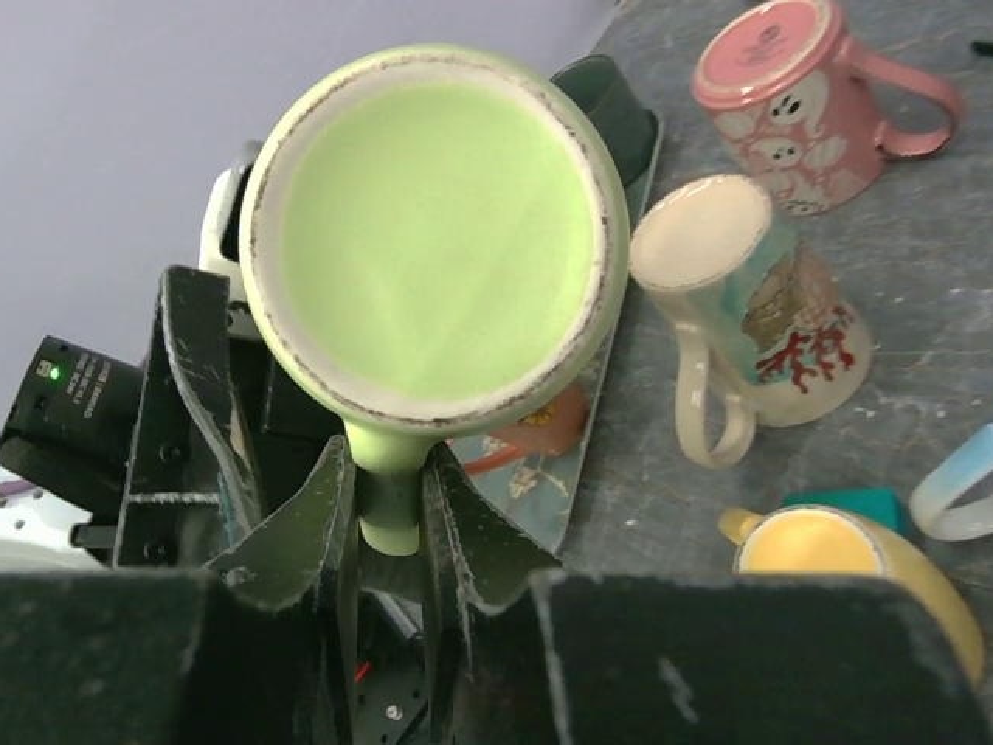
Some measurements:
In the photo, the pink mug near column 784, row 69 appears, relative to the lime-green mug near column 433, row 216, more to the right.
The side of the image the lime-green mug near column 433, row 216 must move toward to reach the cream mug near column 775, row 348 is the right.
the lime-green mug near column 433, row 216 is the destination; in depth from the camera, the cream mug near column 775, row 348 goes closer
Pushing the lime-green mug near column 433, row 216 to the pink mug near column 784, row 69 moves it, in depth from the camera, farther
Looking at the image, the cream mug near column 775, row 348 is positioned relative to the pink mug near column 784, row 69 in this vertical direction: down.
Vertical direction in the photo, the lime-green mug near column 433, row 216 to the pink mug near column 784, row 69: up.
